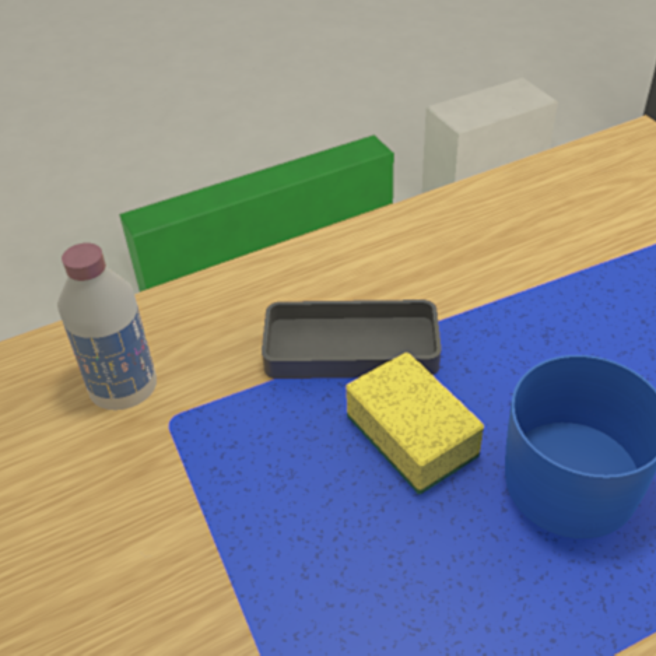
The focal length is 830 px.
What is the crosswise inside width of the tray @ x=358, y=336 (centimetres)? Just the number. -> 7
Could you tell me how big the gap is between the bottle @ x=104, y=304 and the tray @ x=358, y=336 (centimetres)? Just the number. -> 9
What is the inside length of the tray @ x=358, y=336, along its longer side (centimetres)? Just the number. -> 15
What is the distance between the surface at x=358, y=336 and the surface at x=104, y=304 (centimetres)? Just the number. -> 23
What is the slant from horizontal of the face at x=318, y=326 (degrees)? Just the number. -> 1
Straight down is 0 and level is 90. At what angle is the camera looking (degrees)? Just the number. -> 45
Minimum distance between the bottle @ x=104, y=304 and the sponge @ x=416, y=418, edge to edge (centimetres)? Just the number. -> 17
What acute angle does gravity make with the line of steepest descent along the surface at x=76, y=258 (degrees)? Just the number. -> 90
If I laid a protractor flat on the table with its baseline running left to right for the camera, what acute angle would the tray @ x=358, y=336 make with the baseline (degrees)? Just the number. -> 1
